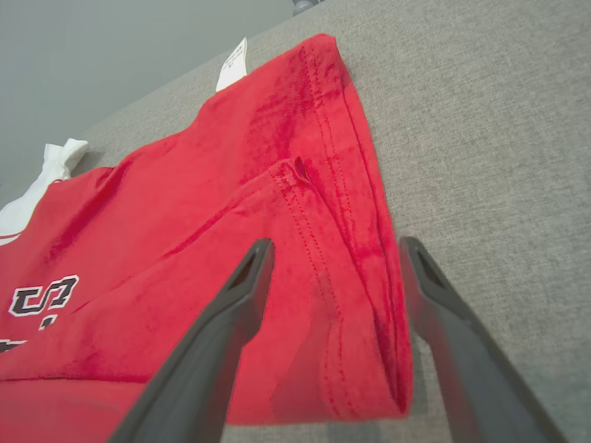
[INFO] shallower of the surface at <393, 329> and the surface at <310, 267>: the surface at <393, 329>
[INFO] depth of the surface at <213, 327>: 7.5 cm
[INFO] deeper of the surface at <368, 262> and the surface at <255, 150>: the surface at <255, 150>
